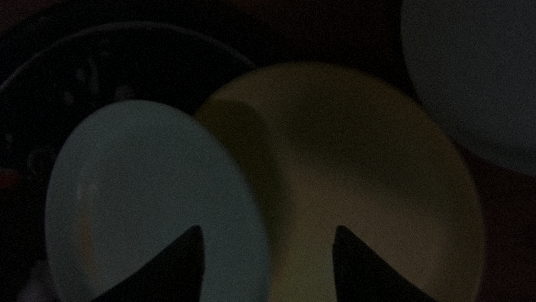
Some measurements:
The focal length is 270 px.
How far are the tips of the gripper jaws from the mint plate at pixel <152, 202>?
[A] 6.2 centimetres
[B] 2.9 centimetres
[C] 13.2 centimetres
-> C
